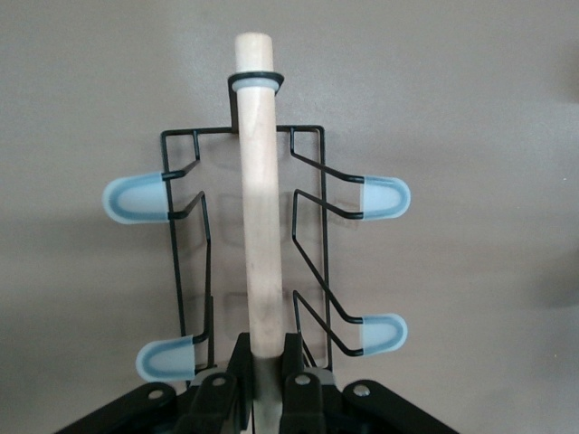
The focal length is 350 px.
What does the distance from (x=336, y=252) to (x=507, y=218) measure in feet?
0.608

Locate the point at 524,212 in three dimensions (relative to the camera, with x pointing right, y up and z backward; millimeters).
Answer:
(240, 8, -360)

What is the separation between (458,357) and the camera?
373mm

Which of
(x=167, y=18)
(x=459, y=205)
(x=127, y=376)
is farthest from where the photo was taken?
(x=459, y=205)

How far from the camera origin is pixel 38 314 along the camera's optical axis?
0.290 meters

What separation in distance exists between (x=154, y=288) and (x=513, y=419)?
1.383 ft

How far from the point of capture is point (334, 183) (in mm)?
319

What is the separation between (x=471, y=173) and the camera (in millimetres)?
342

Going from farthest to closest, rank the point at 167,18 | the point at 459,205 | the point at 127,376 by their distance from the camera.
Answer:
the point at 459,205 > the point at 127,376 > the point at 167,18

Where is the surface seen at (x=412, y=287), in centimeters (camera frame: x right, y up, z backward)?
(12.0, -6.6, -35.0)

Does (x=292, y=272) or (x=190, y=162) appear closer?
(x=190, y=162)

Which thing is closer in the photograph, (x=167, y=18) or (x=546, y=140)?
(x=167, y=18)

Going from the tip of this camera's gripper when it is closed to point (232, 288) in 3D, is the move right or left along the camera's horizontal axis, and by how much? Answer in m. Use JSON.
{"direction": "left", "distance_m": 0.044}

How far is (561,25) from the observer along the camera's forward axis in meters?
0.334

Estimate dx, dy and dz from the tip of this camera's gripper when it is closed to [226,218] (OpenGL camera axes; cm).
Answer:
(-4.7, 6.4, -14.2)

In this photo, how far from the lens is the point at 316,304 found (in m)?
0.334

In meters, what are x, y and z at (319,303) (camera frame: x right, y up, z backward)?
(0.026, -0.079, -0.335)

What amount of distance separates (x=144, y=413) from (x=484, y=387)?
40.3 cm

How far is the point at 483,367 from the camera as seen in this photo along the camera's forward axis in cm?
38.1

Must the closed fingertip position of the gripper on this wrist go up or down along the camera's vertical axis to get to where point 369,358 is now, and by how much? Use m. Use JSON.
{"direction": "down", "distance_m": 0.077}

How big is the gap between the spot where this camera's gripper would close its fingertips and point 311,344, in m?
0.188

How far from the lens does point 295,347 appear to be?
0.147 metres

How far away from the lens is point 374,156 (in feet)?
1.057

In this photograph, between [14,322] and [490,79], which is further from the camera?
[490,79]

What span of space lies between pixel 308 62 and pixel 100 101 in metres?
0.172

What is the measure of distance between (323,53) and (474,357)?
0.347m

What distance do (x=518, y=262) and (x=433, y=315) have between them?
10.8 centimetres
